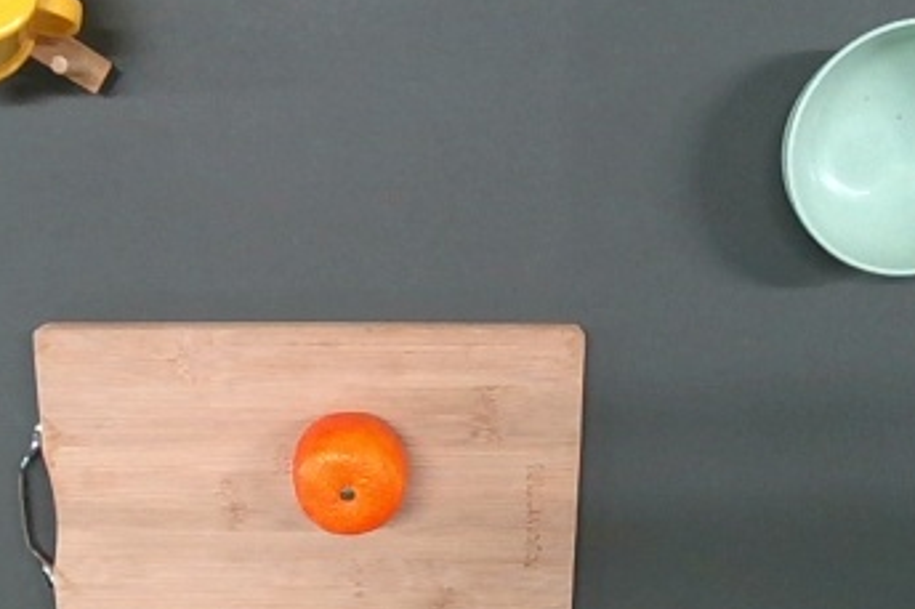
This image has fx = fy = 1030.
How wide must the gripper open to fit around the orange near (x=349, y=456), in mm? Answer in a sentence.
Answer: For the orange near (x=349, y=456), the width is 65 mm.
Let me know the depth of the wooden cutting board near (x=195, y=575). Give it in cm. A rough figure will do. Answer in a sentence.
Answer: The wooden cutting board near (x=195, y=575) has a depth from the camera of 66 cm.
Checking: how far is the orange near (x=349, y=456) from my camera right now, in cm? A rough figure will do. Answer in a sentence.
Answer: In this image, the depth of the orange near (x=349, y=456) is roughly 57 cm.
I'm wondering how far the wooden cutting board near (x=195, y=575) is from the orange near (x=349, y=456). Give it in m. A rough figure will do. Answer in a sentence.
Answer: The vector from the orange near (x=349, y=456) to the wooden cutting board near (x=195, y=575) has a length of 0.15 m.
